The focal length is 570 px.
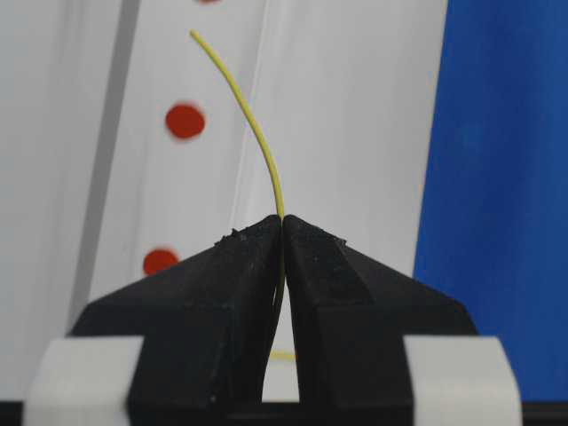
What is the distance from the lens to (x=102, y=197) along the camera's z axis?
10.16 inches

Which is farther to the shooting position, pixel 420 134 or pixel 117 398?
pixel 420 134

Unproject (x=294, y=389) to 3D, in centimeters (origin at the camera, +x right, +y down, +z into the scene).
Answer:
(0.9, 8.2, 25.7)

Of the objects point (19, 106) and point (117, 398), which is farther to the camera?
point (19, 106)

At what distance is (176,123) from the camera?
238mm

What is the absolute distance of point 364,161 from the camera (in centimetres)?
26.8

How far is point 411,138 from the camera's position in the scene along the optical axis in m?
0.271

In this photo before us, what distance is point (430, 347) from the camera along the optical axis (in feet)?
0.224

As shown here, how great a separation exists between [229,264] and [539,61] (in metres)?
0.234

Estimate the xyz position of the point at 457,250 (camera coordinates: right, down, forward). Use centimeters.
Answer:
(8.9, 2.0, 27.2)

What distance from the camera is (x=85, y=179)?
0.850 ft

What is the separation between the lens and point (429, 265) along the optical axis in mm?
271

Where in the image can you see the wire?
(253, 124)

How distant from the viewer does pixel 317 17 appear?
27.2cm

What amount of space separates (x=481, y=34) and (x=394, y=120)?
0.063m

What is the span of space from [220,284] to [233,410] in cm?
2.1

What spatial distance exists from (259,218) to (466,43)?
0.135 meters
